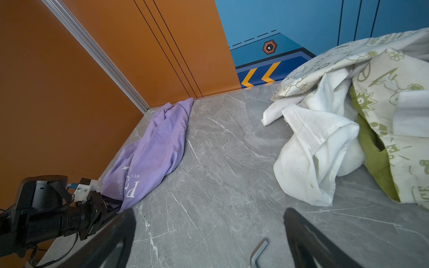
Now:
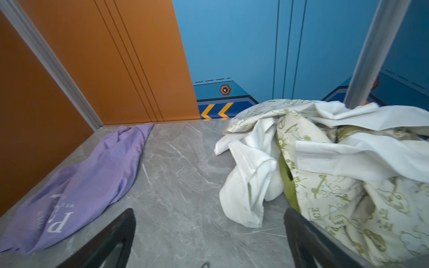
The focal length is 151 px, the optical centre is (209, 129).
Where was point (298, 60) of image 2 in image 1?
out of view
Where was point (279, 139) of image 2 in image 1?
[359, 96]
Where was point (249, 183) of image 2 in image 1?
[314, 155]
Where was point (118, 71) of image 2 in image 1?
[154, 51]
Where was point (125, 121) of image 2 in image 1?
[167, 101]
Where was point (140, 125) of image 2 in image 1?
[181, 102]
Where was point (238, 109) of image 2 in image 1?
[288, 69]
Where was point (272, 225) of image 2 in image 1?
[348, 205]
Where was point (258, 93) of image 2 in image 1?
[315, 43]
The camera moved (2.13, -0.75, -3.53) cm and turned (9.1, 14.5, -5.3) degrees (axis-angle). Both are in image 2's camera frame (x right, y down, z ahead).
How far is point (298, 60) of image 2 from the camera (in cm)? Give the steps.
Same point in image 1: out of view, so can't triangulate
Estimated depth ≈ 51.6 cm
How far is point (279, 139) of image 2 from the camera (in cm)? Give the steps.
Same point in image 1: (359, 96)
Lens distortion: small
Corrected for the turn = (359, 96) rotated by (-9.1, -14.5, 5.3) degrees = (297, 134)
Disparity in x = 297 - 279 = 18 px
Pixels from centre = 297 - 209 = 88 px
Depth = (focal length × move right - pixels from centre × move ahead) / disparity = (151 × 2.13 - 88 × (-3.53)) / 18 = (321.63 - (-310.64)) / 18 = 632.27 / 18 = 35.1 cm
